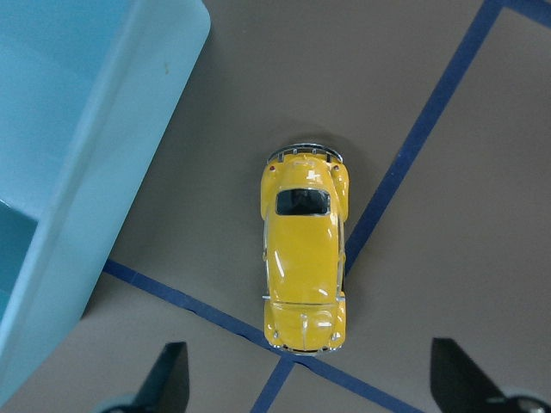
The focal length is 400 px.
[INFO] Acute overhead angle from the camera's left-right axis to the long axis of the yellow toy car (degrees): 89 degrees
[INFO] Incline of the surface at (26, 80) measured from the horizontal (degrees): 1 degree
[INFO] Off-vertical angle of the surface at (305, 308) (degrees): 81 degrees
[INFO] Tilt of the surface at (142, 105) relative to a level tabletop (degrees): 84 degrees
